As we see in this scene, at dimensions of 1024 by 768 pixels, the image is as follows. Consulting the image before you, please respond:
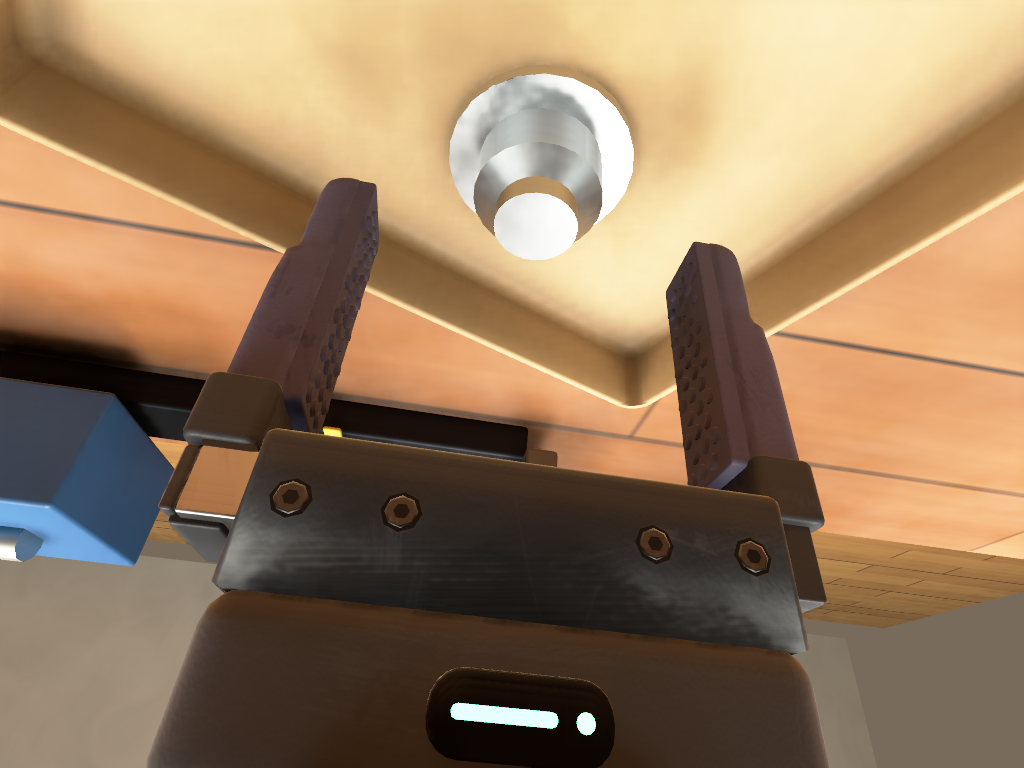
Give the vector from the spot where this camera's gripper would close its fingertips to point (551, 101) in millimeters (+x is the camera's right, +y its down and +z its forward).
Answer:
(5, -34, 5)

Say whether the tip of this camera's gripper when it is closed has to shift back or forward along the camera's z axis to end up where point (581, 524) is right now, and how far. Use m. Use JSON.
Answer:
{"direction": "back", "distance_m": 0.057}

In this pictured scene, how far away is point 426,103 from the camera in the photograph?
0.14m

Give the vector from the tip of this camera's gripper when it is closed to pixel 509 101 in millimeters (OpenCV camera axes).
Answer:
(-5, -34, 5)

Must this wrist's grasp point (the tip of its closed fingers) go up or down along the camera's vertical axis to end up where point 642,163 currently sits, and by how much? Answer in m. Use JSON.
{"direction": "up", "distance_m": 0.026}

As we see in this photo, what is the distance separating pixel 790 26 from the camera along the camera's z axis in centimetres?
11.8

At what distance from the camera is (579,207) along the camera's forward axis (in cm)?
13.4

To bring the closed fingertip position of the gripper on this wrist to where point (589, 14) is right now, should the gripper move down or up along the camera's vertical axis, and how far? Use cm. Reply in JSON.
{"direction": "up", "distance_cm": 4.7}

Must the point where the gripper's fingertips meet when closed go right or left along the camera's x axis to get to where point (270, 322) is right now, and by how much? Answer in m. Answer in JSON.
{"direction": "left", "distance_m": 0.044}

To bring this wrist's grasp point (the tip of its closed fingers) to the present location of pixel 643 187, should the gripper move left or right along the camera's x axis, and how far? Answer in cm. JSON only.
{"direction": "right", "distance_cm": 3.2}

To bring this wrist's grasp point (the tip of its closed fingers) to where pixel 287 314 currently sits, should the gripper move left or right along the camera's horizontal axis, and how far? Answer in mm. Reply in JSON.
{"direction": "left", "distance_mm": 42}

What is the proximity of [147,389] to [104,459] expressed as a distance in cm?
3.9

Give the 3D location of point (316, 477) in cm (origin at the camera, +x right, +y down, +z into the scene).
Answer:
(-2.4, 1.1, 6.7)

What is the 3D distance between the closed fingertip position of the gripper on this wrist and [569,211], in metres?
0.01

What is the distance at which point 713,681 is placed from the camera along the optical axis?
0.06 m

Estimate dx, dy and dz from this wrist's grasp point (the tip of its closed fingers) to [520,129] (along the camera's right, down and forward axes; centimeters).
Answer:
(-0.3, -2.6, 0.2)

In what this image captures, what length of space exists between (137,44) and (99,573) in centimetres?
442.9

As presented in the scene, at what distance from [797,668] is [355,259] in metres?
0.10

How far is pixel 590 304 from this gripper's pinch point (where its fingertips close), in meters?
0.07

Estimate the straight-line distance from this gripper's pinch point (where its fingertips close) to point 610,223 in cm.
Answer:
4.7
